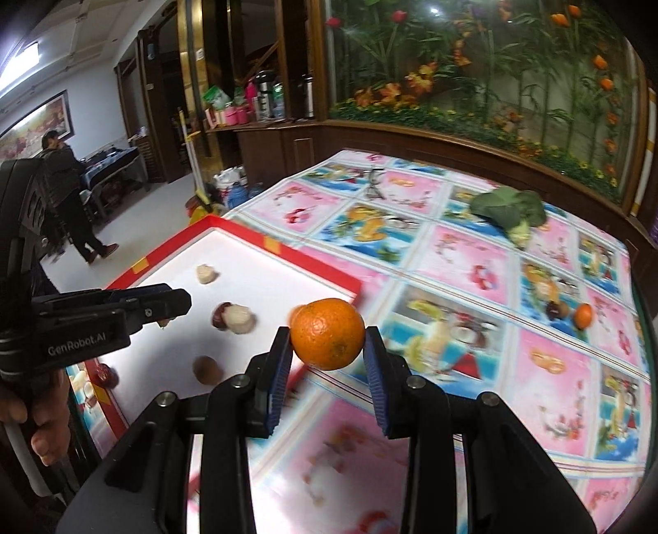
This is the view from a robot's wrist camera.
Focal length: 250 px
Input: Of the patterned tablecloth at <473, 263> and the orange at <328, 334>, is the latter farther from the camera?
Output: no
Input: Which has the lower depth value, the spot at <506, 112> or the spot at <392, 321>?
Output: Should be the spot at <392, 321>.
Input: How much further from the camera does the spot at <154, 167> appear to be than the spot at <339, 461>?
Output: 2.635 meters more distance.
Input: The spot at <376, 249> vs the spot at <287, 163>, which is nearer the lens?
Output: The spot at <376, 249>, it seems.
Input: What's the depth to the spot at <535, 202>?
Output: 0.278 meters from the camera.
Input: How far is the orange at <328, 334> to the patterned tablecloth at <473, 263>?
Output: Best guess: 0.257 meters.
